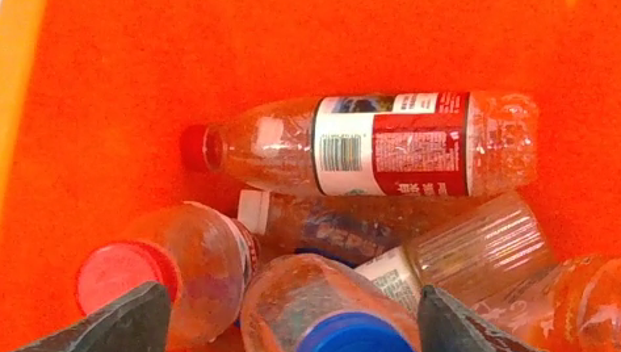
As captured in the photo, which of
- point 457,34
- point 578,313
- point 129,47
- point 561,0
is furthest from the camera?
point 457,34

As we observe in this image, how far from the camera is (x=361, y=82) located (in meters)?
0.415

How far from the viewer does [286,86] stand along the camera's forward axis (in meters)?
0.416

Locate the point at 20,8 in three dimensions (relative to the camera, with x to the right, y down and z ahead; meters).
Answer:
(-0.107, -0.061, 0.215)

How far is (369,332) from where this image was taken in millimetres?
127

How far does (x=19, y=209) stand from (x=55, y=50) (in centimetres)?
6.7

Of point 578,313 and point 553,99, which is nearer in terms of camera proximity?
point 578,313

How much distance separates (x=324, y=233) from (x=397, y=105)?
10.7cm

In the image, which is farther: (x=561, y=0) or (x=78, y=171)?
(x=561, y=0)

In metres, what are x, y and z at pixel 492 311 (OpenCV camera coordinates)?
(0.099, 0.074, 0.301)

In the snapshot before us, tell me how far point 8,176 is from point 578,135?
0.988 ft

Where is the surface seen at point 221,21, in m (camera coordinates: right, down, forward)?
(-0.055, -0.095, 0.362)

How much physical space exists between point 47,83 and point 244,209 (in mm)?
203

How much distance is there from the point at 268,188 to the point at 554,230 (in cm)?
18.4

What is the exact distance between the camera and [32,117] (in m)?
0.201

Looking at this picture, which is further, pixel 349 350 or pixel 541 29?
pixel 541 29

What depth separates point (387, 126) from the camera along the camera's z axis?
0.329m

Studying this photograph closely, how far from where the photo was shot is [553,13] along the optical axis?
0.353 m

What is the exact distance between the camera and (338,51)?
39.2cm

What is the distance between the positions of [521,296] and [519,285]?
0.017 m

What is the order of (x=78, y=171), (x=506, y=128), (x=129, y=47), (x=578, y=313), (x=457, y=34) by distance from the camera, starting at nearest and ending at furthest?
(x=78, y=171) → (x=578, y=313) → (x=129, y=47) → (x=506, y=128) → (x=457, y=34)

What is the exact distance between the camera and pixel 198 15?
0.350m

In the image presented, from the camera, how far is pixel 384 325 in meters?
0.130
